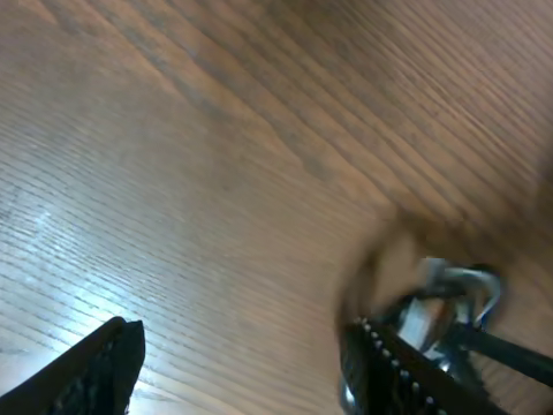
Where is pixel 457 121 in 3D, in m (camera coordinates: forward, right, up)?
(0.272, 0.126, 0.060)

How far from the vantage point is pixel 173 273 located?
9.18 inches

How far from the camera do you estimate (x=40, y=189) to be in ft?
0.655

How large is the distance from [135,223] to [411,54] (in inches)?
8.13

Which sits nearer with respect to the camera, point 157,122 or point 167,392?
point 157,122

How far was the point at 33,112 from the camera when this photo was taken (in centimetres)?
19.1

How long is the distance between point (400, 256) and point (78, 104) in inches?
9.25

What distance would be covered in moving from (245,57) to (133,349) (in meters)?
0.177

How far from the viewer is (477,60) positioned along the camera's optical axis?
266 millimetres

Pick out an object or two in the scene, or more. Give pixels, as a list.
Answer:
- blurred cables (449, 306)

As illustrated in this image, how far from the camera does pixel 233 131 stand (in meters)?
0.226

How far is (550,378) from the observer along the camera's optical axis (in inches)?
7.45

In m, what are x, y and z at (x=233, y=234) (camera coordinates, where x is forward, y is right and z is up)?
(0.240, -0.028, -0.017)

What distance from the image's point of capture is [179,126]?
21.5 centimetres

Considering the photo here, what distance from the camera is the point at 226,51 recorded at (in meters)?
0.215

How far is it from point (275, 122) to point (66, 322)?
0.179 meters

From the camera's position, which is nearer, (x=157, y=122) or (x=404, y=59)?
(x=157, y=122)

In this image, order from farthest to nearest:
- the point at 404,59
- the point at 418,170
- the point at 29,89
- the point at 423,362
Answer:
the point at 418,170
the point at 404,59
the point at 29,89
the point at 423,362
